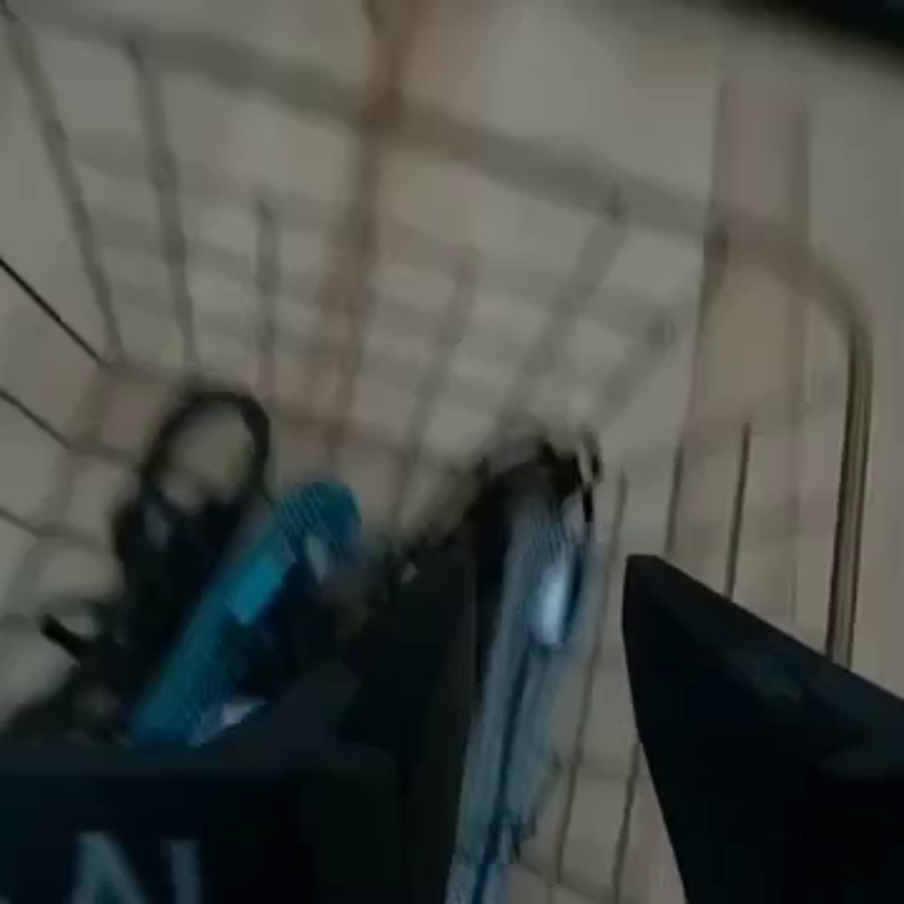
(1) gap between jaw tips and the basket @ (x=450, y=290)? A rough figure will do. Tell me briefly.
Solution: Straight-line range from the fingertips to the basket @ (x=450, y=290): 21 centimeters.
